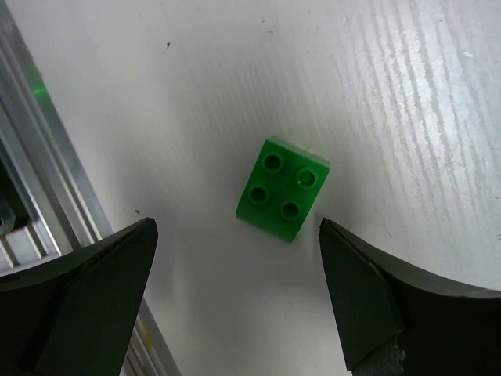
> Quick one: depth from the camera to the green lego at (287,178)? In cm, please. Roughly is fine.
14 cm, roughly.
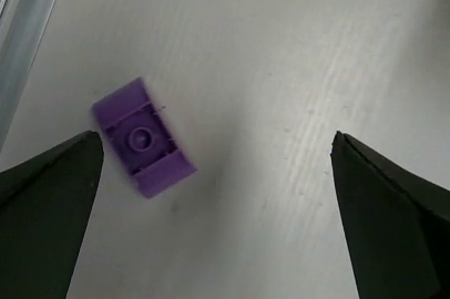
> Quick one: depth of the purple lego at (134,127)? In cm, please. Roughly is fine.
23 cm, roughly.
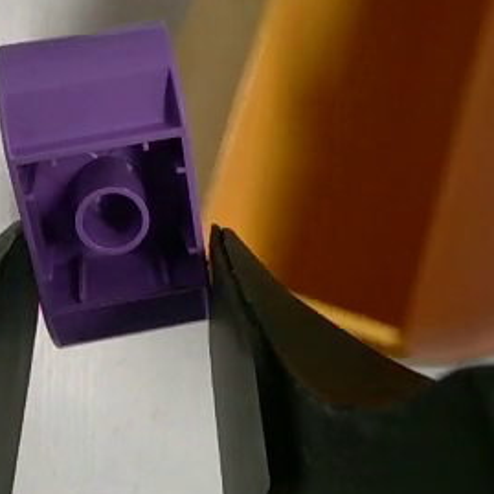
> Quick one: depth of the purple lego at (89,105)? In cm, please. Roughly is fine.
12 cm, roughly.
